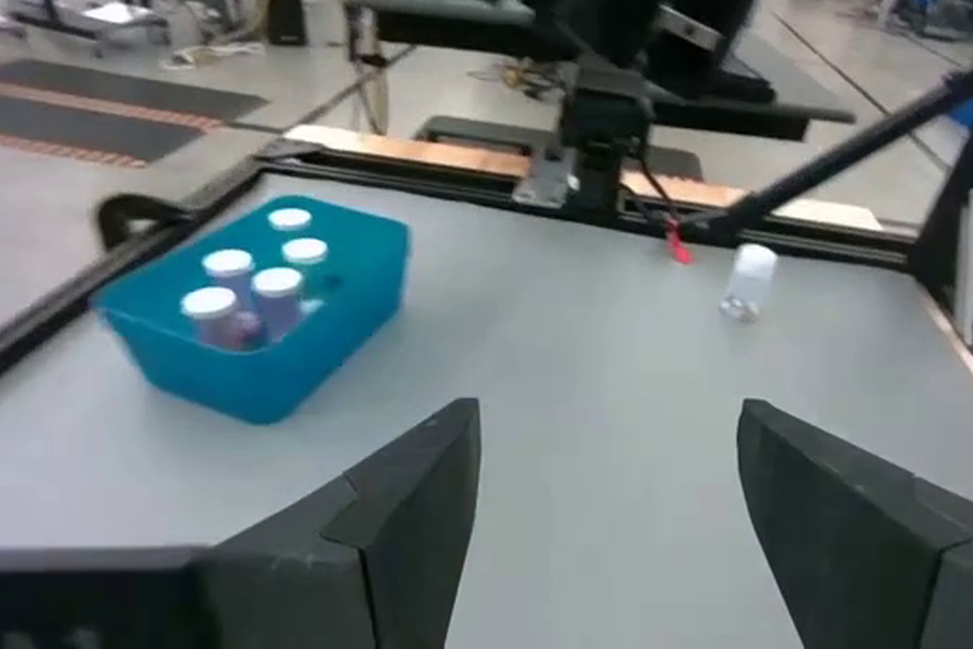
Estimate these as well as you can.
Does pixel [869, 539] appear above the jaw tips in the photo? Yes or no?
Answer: no
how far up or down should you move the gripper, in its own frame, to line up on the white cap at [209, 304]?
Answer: 6.9 centimetres down
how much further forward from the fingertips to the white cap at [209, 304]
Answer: approx. 27.6 centimetres
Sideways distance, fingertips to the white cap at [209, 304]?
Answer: 23.9 centimetres left
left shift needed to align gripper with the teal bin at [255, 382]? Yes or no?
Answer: yes
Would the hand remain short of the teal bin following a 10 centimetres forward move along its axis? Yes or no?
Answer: yes
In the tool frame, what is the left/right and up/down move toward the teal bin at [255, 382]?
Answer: 19.6 centimetres left / 10.7 centimetres down
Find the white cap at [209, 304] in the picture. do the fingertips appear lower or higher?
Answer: lower
